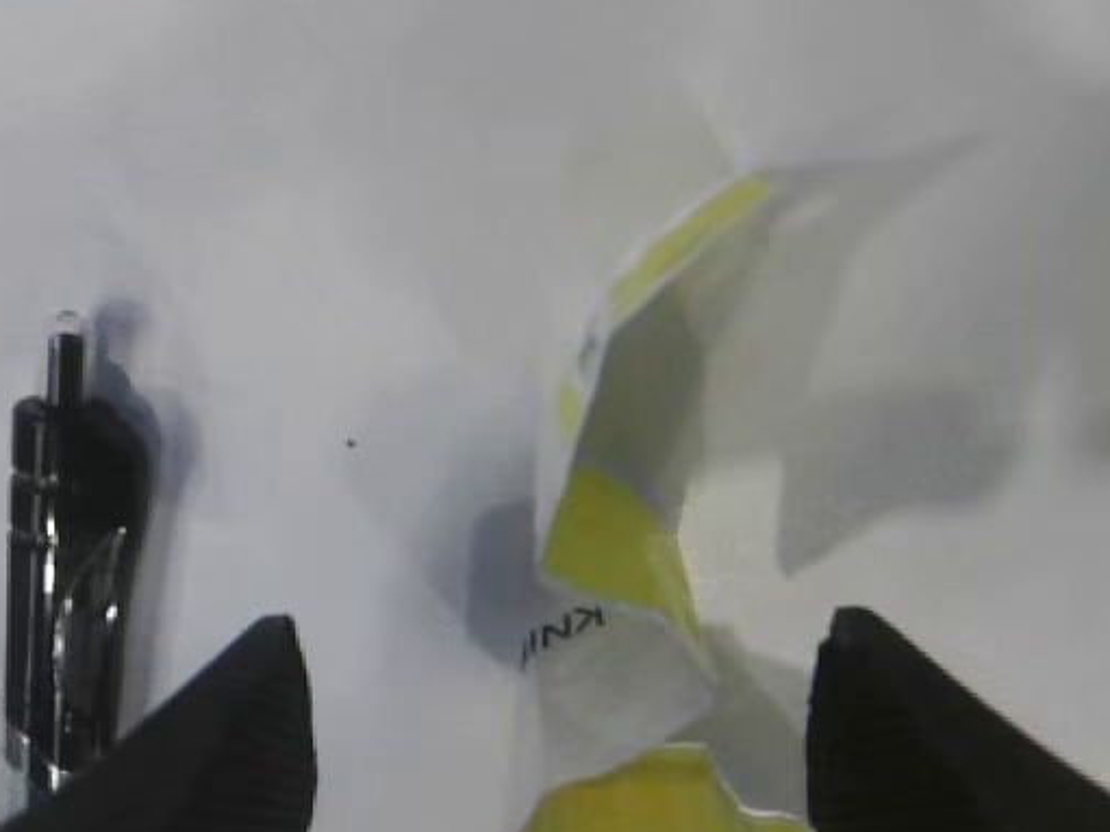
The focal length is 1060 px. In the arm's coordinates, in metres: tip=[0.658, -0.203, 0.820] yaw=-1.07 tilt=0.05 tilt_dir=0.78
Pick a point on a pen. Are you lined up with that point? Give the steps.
Pen: at (68, 570)
Spot straight below the gripper: (554, 545)
Error right in the image ≈ -0.060 m
Error up in the image ≈ 0.002 m
Image right, in the arm's axes = (cos(yaw), sin(yaw)) = (cos(-1.07), sin(-1.07)) = (0.480, -0.877)
Image up, in the arm's axes = (-sin(yaw), cos(yaw)) = (0.877, 0.480)
Move = error right × image right + error up × image up = -0.060 × (0.480, -0.877) + 0.002 × (0.877, 0.480) = (-0.027, 0.054) m
New position = tip + move = (0.658, -0.203) + (-0.027, 0.054) = (0.631, -0.149) m
Distance to move = √((-0.027)² + 0.054²) = 0.060 m
Lined up (within 0.02 m)? 0.060 ≥ 0.02, so no
